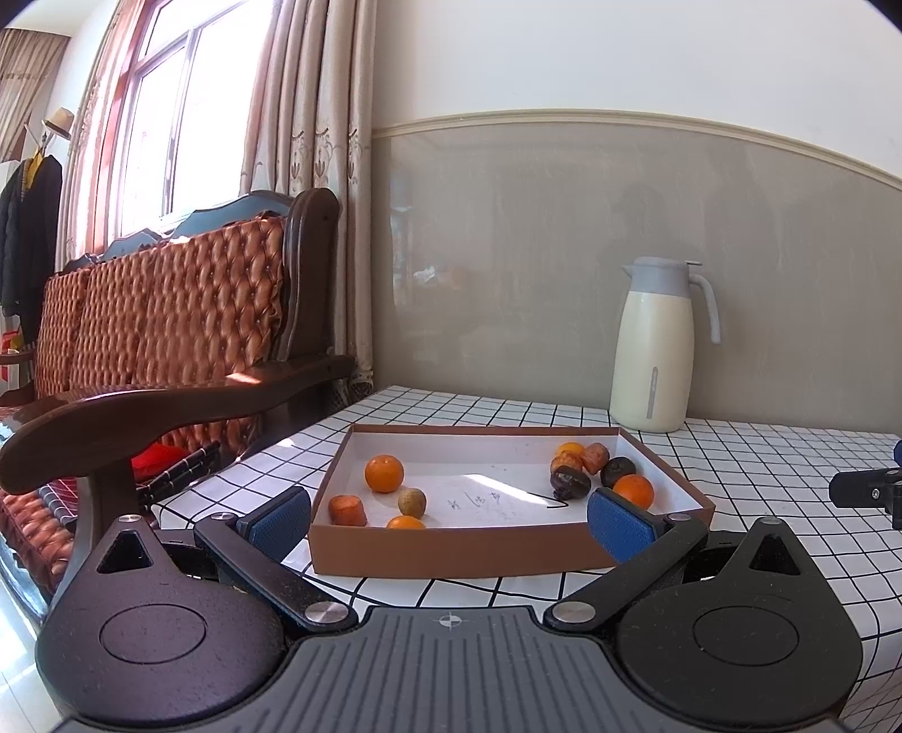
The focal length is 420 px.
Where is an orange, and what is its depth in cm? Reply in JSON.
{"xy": [383, 474], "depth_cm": 40.6}
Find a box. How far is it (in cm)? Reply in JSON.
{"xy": [468, 502], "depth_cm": 40.5}
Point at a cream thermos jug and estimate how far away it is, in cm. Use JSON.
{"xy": [655, 342], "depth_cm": 58.2}
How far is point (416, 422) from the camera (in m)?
0.64
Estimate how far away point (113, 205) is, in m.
1.35
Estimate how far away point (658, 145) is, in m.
0.62
